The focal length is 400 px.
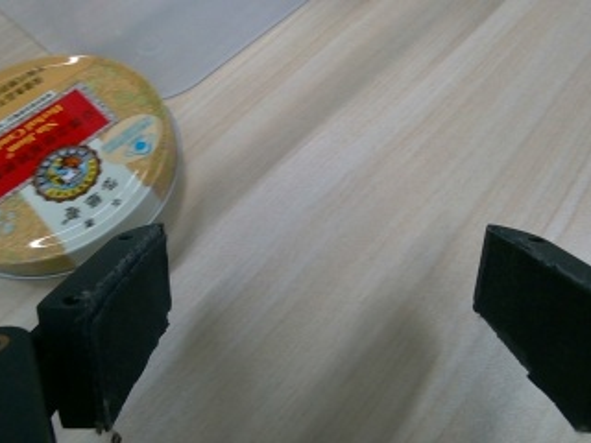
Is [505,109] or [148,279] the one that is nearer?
[148,279]

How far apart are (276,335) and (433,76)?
0.115 meters

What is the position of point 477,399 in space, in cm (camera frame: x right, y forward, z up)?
(5.0, 11.0, -4.9)

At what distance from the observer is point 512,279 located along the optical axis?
0.083 metres

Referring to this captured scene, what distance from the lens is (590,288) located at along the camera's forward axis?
6.6 cm

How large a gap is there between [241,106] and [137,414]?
0.346ft

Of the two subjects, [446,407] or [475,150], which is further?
[475,150]

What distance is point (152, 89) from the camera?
12.0 centimetres

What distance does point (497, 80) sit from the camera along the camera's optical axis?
0.518ft

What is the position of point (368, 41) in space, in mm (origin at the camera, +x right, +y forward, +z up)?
(30, 164, 74)

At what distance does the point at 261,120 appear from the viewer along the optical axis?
0.145 meters

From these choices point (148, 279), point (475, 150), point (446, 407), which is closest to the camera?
point (148, 279)

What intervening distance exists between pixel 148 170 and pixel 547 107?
146 mm

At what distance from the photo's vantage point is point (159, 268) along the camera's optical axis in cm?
8.6

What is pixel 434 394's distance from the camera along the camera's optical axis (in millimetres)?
110

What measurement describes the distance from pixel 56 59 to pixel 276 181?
0.259ft

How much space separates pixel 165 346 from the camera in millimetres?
112

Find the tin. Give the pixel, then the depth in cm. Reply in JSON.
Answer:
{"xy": [45, 167], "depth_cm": 10.8}
